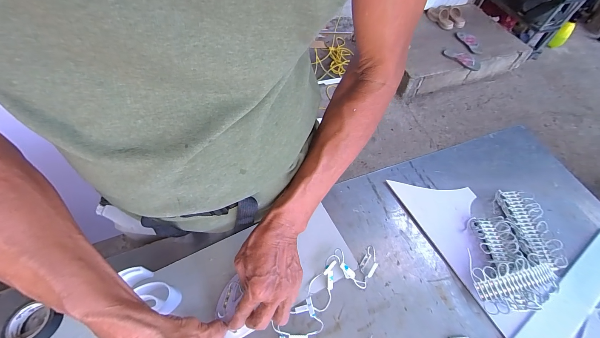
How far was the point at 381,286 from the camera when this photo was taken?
1.307 feet

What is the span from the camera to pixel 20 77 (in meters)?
0.173

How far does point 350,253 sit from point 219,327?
0.216m

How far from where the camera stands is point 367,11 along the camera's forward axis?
228mm

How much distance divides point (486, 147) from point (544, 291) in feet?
0.956

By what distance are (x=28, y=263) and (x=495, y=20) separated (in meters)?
2.682

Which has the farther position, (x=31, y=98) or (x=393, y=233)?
(x=393, y=233)

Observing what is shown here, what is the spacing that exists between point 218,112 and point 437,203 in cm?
43.1

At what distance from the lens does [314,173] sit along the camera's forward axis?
32.0 cm

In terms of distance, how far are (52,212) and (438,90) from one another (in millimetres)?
2006

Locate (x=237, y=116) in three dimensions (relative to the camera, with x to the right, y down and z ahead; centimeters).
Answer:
(-5.4, -4.6, 22.2)

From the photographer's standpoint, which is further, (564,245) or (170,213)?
(564,245)

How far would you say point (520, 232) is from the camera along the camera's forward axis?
0.448 meters

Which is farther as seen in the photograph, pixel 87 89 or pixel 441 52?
pixel 441 52

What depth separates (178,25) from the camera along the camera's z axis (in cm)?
16.4

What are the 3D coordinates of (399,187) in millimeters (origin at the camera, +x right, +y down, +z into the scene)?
(189, 36, 488)

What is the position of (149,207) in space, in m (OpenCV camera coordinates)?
(-0.153, 0.039, 0.259)

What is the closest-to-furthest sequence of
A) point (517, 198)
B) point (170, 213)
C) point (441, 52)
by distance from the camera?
point (170, 213)
point (517, 198)
point (441, 52)

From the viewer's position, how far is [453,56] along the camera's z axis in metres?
1.679

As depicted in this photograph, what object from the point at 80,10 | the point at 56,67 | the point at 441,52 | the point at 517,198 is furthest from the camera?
the point at 441,52

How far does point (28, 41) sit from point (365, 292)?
442mm

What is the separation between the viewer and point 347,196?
18.74 inches

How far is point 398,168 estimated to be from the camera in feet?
1.681
